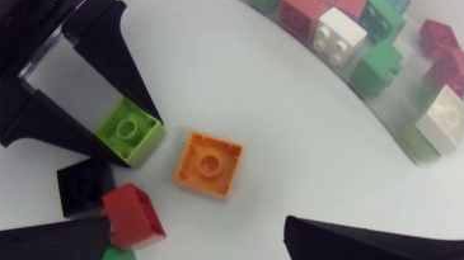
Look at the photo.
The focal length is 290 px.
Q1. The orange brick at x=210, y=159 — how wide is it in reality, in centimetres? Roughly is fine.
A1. 3

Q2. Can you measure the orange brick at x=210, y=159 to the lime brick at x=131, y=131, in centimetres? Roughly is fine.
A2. 6

